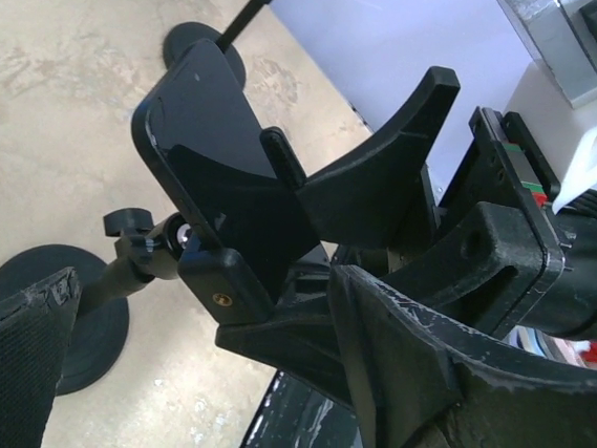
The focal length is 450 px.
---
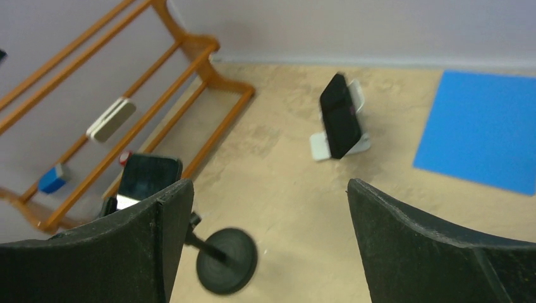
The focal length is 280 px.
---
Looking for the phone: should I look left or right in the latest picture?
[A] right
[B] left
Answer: [B]
